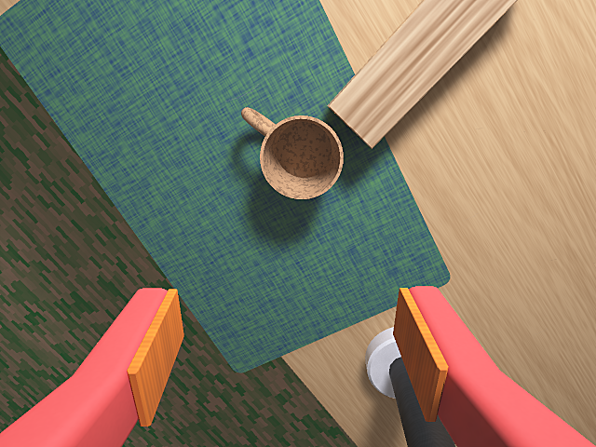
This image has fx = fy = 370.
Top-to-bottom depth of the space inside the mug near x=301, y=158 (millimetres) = 55
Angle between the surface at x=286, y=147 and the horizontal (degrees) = 0
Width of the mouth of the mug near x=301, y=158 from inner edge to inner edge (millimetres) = 66
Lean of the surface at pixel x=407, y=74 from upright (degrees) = 90
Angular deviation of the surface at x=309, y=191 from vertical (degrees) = 6
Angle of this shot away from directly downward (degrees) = 19
